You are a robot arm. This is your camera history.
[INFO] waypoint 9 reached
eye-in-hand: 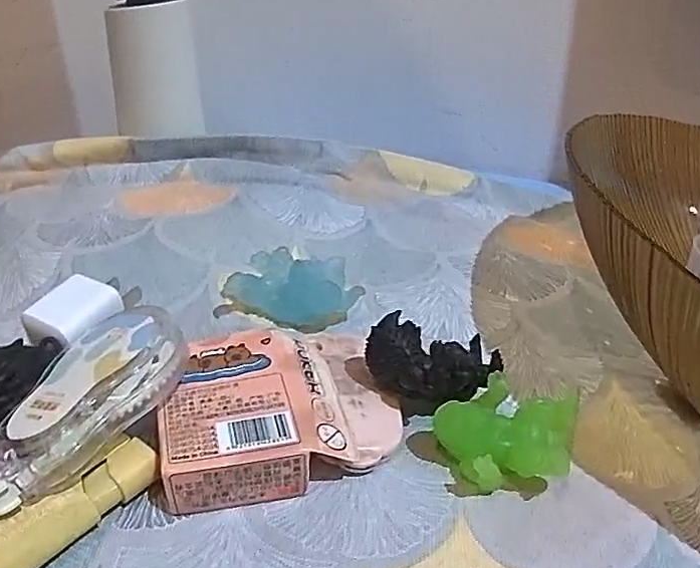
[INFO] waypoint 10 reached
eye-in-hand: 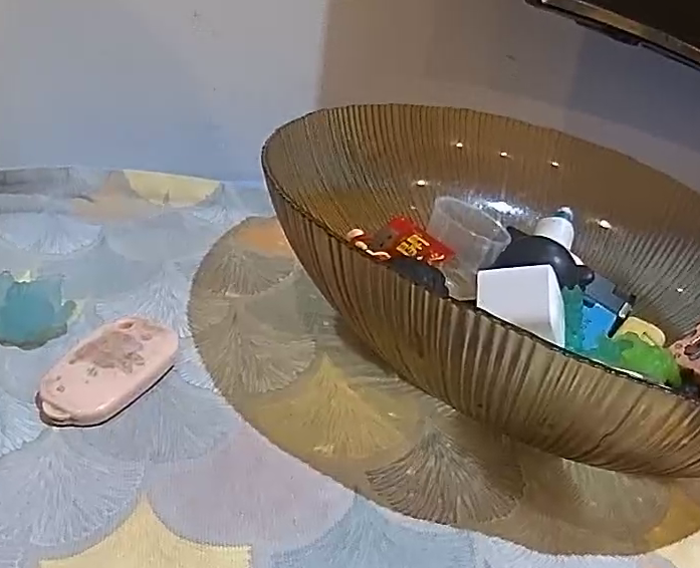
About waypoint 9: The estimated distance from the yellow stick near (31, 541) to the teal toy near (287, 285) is 13.1 centimetres.
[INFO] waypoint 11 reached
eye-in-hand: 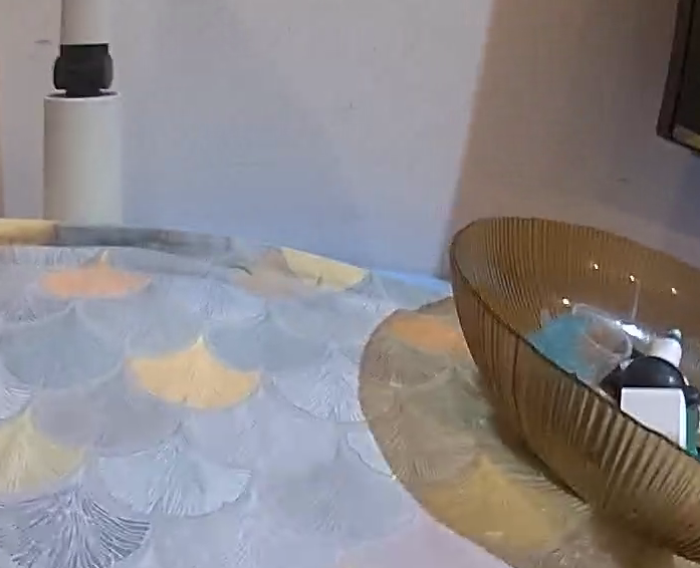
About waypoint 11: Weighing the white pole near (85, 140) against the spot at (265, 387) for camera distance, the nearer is the spot at (265, 387).
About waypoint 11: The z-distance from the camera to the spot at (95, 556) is 16.4 centimetres.
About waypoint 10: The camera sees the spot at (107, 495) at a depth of 16.1 centimetres.
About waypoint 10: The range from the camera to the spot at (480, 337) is 14.7 centimetres.
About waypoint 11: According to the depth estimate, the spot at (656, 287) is 34.3 centimetres from the camera.
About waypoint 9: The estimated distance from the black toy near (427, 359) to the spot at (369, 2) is 26.7 centimetres.
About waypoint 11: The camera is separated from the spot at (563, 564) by 19.9 centimetres.
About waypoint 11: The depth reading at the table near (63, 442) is 20.9 centimetres.
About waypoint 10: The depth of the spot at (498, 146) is 33.4 centimetres.
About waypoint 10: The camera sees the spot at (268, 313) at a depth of 25.5 centimetres.
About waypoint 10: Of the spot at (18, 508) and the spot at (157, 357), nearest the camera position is the spot at (18, 508).
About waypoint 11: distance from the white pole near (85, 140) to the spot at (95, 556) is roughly 23.4 centimetres
